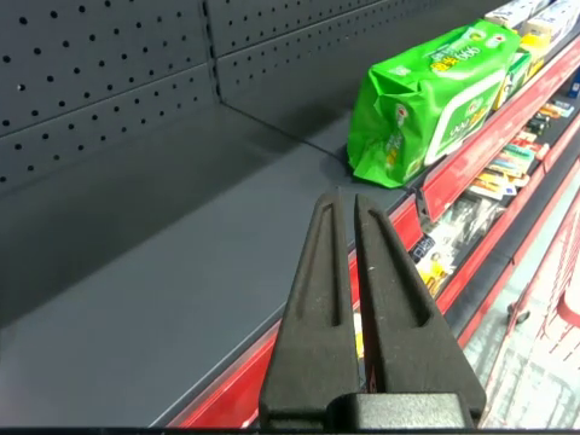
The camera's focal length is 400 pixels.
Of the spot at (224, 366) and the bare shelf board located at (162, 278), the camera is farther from the bare shelf board located at (162, 278).
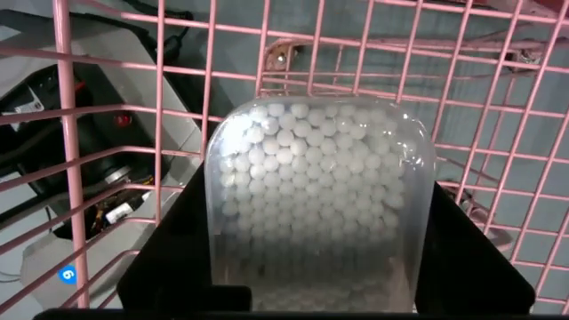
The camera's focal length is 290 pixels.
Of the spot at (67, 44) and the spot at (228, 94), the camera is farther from the spot at (228, 94).
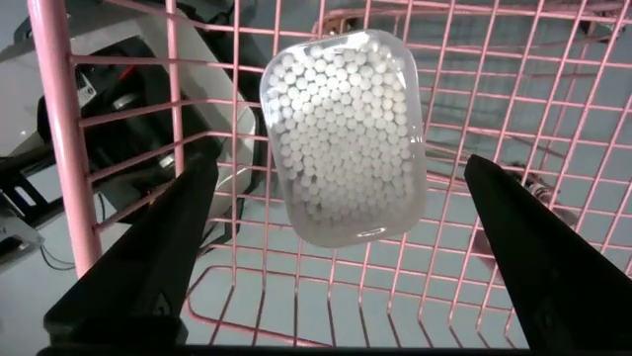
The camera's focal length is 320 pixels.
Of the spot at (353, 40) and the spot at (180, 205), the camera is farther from the spot at (353, 40).
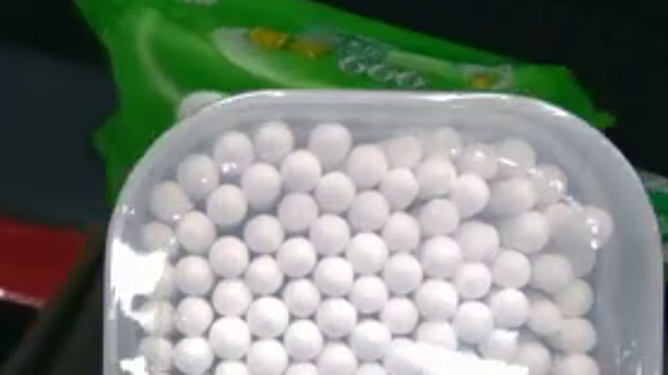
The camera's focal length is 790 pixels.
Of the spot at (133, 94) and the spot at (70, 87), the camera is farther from the spot at (70, 87).
